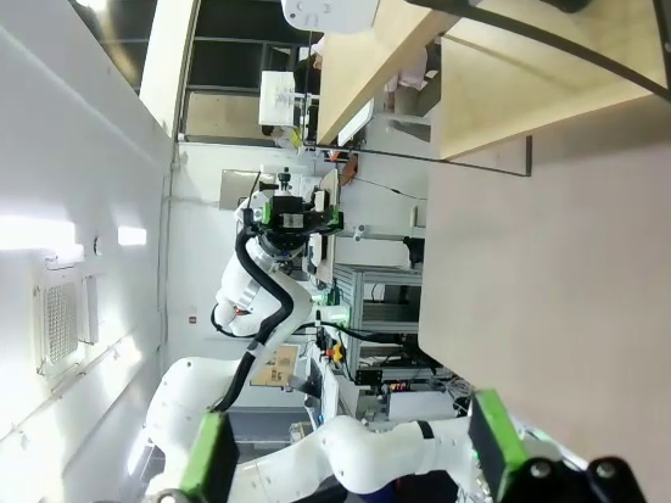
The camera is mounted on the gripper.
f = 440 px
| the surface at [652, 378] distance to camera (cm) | 38 |
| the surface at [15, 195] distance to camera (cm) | 217 |
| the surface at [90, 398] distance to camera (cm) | 318 |
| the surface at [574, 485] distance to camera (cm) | 8 |
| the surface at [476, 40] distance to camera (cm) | 50 |
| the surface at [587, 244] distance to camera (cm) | 51 |
